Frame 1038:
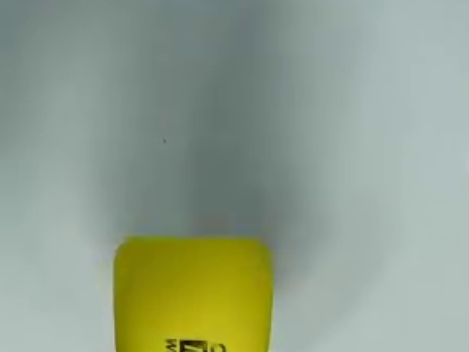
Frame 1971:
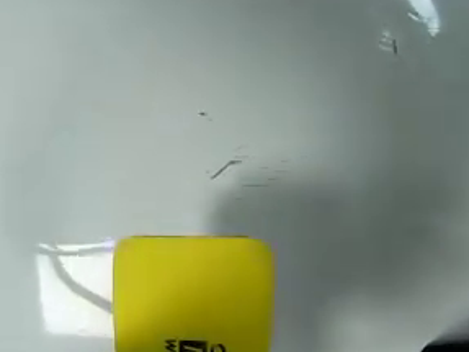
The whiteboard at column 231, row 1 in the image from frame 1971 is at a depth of eighteen centimetres.
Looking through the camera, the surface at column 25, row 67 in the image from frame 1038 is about seventeen centimetres away.
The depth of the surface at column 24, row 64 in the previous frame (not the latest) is seventeen centimetres.
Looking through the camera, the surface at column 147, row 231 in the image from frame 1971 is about seventeen centimetres away.
